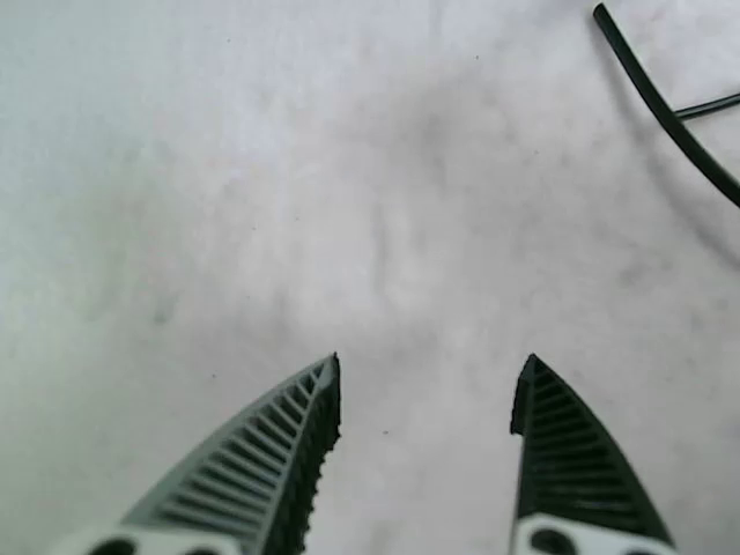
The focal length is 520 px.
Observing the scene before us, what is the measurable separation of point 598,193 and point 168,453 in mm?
155

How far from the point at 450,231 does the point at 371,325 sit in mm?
38

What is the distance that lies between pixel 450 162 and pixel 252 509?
122 millimetres

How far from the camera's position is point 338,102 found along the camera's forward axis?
178 mm

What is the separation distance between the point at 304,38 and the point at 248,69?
0.023 metres

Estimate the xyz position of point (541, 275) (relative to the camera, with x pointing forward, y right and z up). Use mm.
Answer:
(156, 51, 0)

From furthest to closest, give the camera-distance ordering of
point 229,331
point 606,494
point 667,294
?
point 229,331 > point 667,294 > point 606,494

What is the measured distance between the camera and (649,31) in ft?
0.531

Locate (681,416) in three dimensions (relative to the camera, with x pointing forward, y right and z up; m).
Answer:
(0.143, 0.085, -0.038)

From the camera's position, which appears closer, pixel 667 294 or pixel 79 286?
pixel 667 294

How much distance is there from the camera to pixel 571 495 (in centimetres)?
8.1

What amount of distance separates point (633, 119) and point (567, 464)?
0.382 ft

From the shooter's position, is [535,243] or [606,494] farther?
[535,243]

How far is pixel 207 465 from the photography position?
0.086 m

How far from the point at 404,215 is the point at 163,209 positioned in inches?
3.29

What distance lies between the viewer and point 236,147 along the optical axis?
0.181 m

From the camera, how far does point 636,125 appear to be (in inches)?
6.23

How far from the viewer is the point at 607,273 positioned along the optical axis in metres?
0.153

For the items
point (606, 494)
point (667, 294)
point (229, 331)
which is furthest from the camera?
point (229, 331)

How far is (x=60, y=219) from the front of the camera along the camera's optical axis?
0.187 m

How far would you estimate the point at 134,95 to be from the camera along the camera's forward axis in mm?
191

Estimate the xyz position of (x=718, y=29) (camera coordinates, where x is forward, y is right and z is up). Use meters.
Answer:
(0.158, 0.106, 0.075)

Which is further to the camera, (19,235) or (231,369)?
(19,235)
